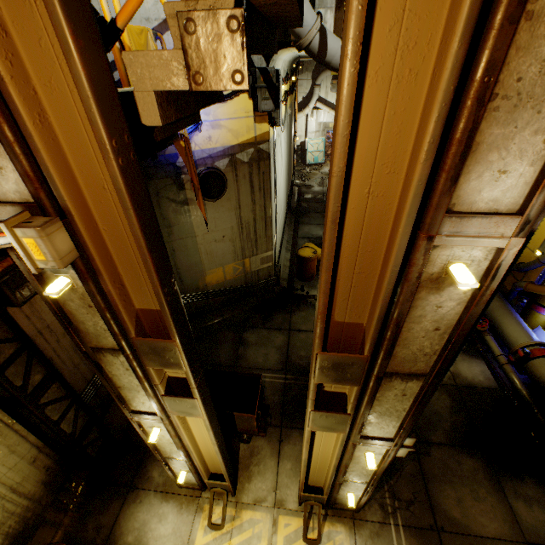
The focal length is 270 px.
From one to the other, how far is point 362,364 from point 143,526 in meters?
5.79

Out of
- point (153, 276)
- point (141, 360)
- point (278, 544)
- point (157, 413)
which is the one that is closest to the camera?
point (153, 276)

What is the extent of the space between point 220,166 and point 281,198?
4.61 m

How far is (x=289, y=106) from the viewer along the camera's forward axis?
13.2 metres

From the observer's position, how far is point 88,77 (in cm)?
137

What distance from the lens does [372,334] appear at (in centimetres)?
221

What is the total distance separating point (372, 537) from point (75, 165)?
7057mm

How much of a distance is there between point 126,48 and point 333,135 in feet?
11.6

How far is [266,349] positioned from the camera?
827 centimetres

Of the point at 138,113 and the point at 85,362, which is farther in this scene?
the point at 85,362

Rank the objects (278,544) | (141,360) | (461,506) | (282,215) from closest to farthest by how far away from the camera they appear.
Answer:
1. (141,360)
2. (278,544)
3. (461,506)
4. (282,215)

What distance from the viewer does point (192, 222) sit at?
7074 mm

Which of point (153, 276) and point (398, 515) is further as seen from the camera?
point (398, 515)

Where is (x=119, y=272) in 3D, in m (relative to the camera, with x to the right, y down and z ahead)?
(-1.30, 0.00, 2.33)

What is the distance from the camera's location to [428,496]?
5387 millimetres

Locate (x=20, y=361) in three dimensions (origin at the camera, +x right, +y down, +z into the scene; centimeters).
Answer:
(-357, 126, 387)

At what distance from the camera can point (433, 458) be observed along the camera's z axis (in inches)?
232

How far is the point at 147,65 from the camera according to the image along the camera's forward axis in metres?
1.99

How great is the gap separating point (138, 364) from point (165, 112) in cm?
250

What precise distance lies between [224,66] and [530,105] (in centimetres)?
180

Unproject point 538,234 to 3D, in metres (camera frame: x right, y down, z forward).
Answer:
(8.20, -1.17, 8.40)

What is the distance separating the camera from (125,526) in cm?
514
